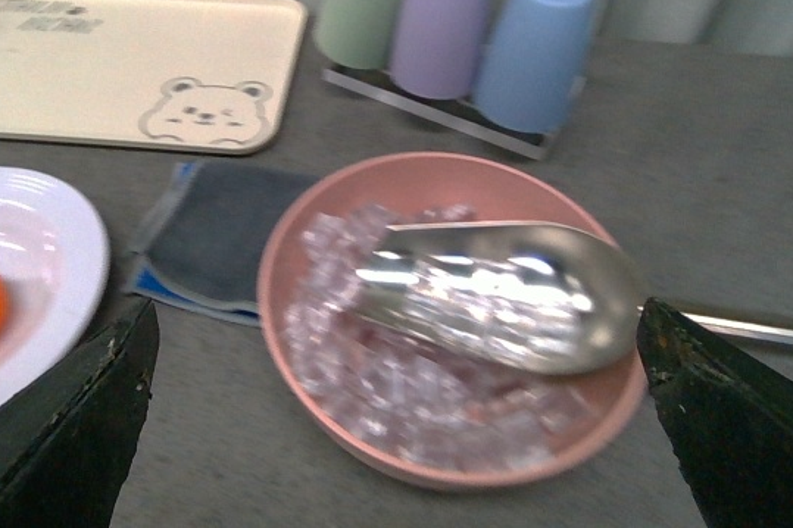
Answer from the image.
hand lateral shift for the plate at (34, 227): left by 23.5 cm
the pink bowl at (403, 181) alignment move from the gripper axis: right by 3.4 cm / down by 12.2 cm
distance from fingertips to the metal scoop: 23.4 cm
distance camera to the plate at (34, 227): 43.4 cm
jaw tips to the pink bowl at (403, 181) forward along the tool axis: 25.6 cm
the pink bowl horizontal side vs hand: right
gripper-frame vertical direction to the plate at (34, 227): down
